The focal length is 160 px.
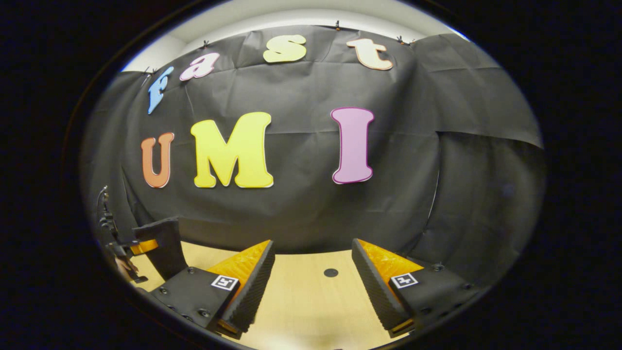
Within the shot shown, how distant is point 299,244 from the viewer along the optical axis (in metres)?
0.872

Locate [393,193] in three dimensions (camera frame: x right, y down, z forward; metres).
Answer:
(0.504, 0.102, 0.867)

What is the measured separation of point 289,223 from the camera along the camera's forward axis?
2.746 feet

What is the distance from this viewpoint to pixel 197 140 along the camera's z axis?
0.682m

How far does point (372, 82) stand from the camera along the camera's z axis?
0.728m

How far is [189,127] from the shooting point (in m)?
0.651

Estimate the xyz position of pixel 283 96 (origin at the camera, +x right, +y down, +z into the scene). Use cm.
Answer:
(-15.3, -49.5, 72.0)

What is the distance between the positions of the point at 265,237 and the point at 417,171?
1.074m

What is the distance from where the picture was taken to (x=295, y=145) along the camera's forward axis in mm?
775

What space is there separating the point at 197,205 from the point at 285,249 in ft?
2.059

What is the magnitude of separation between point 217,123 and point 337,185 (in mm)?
776

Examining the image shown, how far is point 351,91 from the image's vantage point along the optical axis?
736 mm

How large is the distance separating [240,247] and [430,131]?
1.559 metres

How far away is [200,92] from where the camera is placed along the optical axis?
0.618 meters

